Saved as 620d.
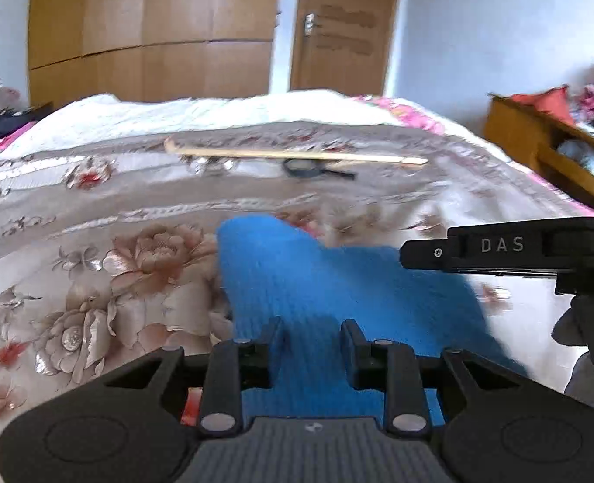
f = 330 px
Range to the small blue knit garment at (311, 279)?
21.1 cm
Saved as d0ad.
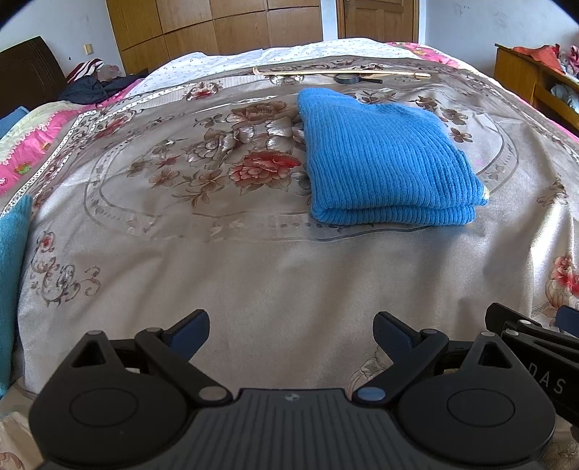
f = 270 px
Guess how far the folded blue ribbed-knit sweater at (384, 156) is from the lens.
22.6 cm
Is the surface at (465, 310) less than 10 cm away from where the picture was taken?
no
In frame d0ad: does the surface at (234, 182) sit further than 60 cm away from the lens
no
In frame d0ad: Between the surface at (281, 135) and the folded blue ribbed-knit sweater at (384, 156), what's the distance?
16.3 cm
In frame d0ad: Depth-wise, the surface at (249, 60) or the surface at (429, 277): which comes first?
the surface at (429, 277)
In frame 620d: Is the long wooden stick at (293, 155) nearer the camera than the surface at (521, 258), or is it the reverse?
the surface at (521, 258)
